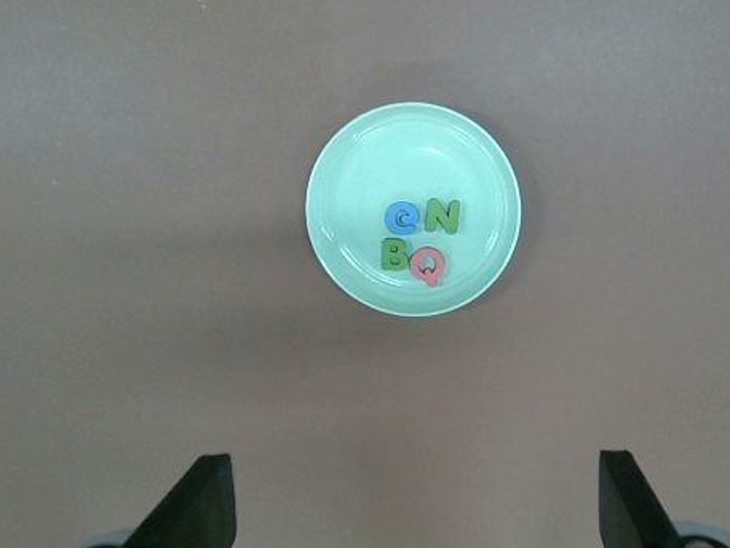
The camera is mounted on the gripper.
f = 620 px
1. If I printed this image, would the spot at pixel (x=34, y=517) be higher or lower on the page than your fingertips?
In the image, the spot at pixel (x=34, y=517) appears lower than the fingertips.
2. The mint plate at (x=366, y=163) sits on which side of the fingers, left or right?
left
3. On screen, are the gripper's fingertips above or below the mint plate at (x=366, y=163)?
In the image, the gripper's fingertips are below the mint plate at (x=366, y=163).
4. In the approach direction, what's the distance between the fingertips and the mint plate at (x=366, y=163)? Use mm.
Around 433 millimeters to go.
